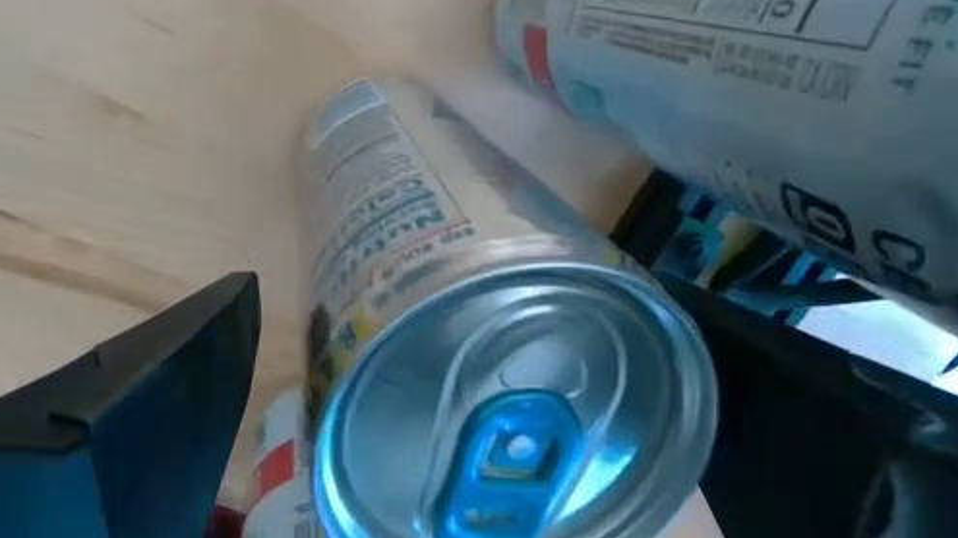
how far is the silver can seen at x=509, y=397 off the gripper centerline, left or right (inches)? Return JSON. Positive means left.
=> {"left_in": -0.1}
